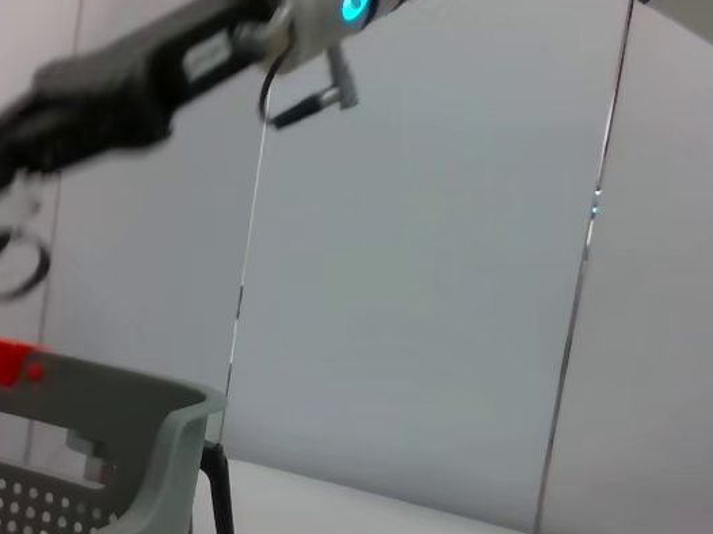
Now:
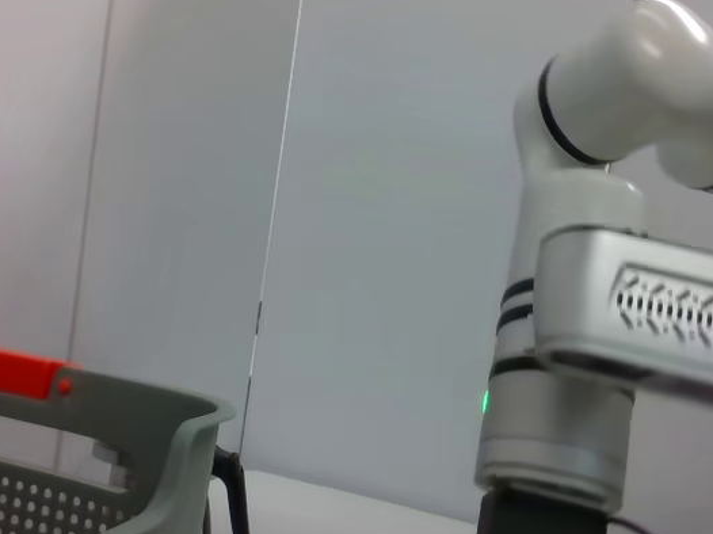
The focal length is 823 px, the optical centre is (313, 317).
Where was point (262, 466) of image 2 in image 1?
[246, 455]
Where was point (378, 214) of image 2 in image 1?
[367, 194]
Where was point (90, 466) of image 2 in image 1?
[63, 457]
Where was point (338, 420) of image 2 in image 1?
[323, 408]
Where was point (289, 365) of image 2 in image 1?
[273, 350]
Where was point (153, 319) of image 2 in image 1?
[132, 301]
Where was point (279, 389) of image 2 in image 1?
[263, 376]
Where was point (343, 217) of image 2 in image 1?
[330, 197]
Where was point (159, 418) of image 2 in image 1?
[141, 407]
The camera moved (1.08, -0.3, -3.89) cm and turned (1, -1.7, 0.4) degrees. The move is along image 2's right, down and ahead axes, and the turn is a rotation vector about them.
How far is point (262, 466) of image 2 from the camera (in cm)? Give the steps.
Same point in image 1: (246, 455)
Lens distortion: small
Corrected for the turn = (246, 455) rotated by (-1, 1.7, -0.4) degrees = (271, 470)
Parallax in x = 271 - 262 = 9 px, too small to triangulate
Depth by eye ≈ 105.4 cm
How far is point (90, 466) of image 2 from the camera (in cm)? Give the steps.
Same point in image 1: (63, 457)
Lens distortion: small
Corrected for the turn = (63, 457) rotated by (-1, 1.7, -0.4) degrees = (90, 472)
Parallax in y = 472 - 466 = 6 px, too small to triangulate
Depth by eye ≈ 71.4 cm
